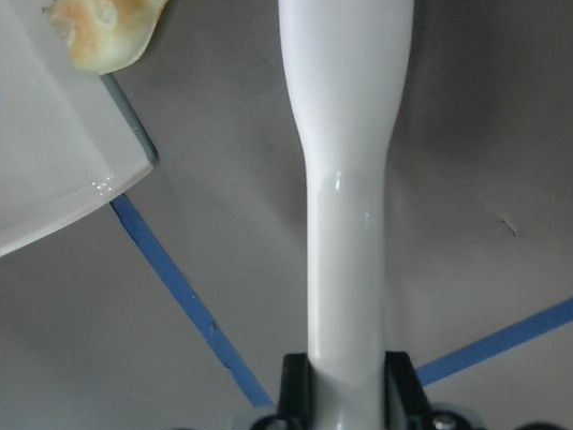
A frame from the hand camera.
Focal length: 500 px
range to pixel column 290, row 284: 21.5cm.
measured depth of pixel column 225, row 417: 24.1cm.
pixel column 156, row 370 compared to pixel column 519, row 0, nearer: Pixel column 519, row 0.
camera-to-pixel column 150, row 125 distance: 20.4cm.
